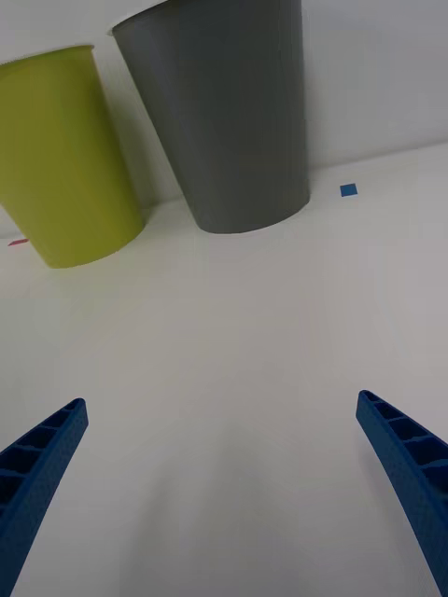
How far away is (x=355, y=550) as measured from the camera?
0.152 meters

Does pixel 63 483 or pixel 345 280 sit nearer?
pixel 63 483

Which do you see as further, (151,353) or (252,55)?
(252,55)

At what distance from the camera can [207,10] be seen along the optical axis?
300 mm

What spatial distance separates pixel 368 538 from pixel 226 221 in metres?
0.340

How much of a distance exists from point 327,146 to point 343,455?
46.2cm

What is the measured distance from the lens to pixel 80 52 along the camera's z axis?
39.9 cm

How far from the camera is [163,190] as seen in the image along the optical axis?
23.87 inches

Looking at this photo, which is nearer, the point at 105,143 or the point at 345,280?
the point at 345,280

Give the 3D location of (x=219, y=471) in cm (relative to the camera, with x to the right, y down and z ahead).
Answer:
(-0.2, 9.3, 19.6)

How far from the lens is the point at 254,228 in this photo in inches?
16.81

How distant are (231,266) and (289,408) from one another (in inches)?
7.39

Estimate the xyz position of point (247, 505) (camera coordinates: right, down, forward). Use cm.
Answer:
(1.2, 10.1, 17.8)

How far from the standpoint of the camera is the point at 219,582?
15.5 cm

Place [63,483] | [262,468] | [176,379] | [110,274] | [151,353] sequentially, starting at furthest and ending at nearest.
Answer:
[110,274] > [151,353] > [176,379] > [63,483] > [262,468]

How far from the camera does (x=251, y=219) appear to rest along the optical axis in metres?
0.420

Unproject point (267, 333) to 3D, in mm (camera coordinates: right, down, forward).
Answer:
(34, 26, 276)

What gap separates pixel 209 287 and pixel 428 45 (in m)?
0.408

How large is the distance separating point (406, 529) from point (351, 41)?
0.517 meters

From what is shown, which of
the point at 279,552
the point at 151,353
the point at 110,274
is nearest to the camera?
the point at 279,552

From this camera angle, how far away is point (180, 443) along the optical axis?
21.7 centimetres

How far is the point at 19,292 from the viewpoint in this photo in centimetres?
46.6

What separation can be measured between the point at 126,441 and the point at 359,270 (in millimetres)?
225
